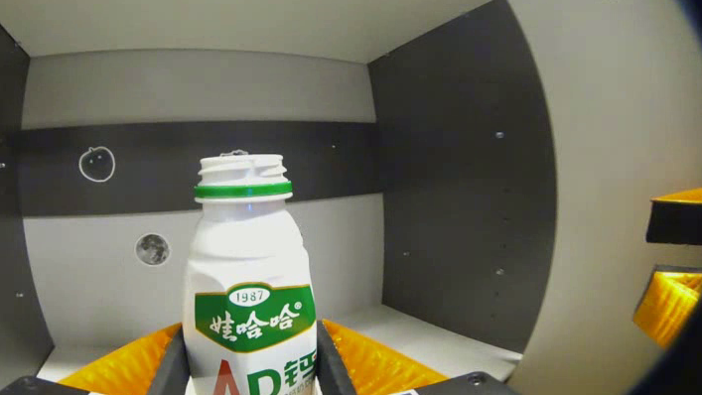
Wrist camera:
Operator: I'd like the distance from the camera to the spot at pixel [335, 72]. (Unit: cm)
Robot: ~43.7 cm
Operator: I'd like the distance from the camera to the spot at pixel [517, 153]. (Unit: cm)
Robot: ~29.8 cm
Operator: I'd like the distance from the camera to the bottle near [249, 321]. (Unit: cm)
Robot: ~9.3 cm
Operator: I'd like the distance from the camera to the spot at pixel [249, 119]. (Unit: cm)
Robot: ~36.6 cm
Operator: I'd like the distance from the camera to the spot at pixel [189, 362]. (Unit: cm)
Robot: ~10.3 cm
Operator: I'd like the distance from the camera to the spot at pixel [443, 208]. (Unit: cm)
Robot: ~39.7 cm
